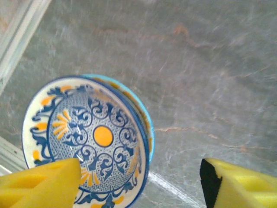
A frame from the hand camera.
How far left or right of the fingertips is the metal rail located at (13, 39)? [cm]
Should be 19.1 cm left.

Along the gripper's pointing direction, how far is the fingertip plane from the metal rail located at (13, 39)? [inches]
7.9 in ahead.

